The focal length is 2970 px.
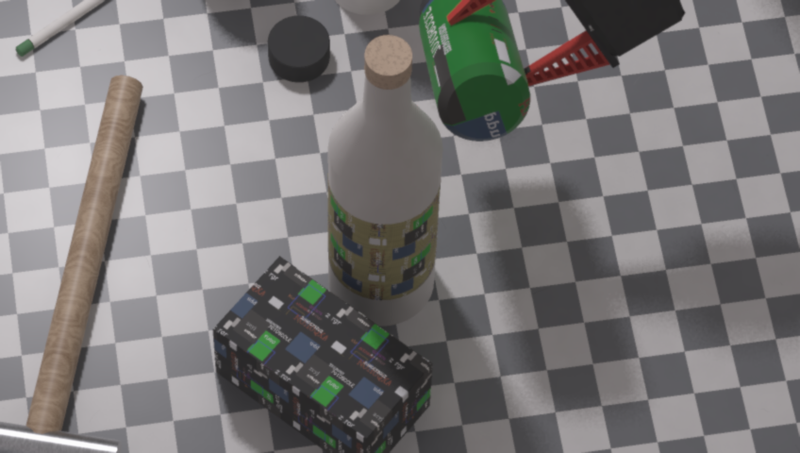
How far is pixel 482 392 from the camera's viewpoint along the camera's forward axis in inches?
82.13

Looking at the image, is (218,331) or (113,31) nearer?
(218,331)

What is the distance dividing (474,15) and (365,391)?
265 mm

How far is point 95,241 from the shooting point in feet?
6.925

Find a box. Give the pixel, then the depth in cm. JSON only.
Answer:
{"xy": [321, 364], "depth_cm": 201.8}

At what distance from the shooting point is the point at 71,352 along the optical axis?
2069mm

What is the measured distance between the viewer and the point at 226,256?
2.134 meters

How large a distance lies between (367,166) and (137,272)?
26.5 cm

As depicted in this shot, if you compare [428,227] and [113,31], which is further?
[113,31]

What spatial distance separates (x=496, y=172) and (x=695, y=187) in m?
0.146

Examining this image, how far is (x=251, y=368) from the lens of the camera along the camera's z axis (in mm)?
2036

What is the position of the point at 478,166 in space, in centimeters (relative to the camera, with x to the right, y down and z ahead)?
(5.8, -4.4, 217.4)

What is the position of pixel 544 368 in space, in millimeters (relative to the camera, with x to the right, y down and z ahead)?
(102, 100, 2096)

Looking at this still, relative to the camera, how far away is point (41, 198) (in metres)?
2.154

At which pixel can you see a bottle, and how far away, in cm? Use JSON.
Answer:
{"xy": [384, 192], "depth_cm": 194.4}

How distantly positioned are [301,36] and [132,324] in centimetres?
25.8

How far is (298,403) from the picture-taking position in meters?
2.026

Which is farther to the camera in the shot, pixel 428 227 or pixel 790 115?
pixel 790 115

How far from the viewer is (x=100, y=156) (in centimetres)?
214.3
